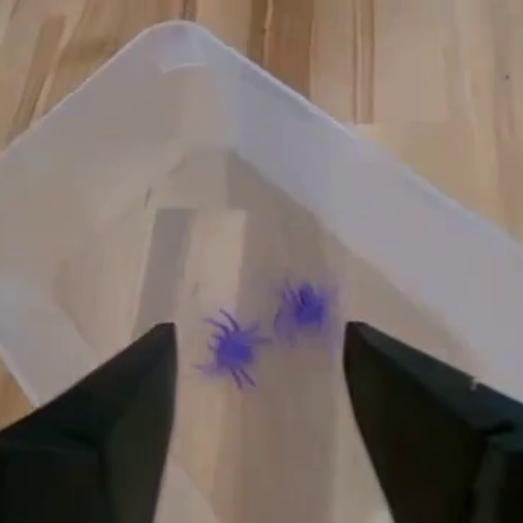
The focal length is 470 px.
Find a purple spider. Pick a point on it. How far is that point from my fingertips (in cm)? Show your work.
Where the fingertips would meet: at (268, 341), depth: about 10.9 cm
Purple spider: at (302, 314), depth: about 19.3 cm
Ahead = object depth - fingertip depth = 19.3 - 10.9 = 8.4 cm
Right of the fingertips: about 2.2 cm
Down from the fingertips: about 0.3 cm
Straight-line distance = sqrt(ahead^2 + right^2 + down^2) = sqrt(8.4^2 + 2.2^2 + 0.3^2) = 8.7 cm
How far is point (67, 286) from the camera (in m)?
0.221
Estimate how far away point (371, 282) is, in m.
0.192
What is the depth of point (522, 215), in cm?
19.0
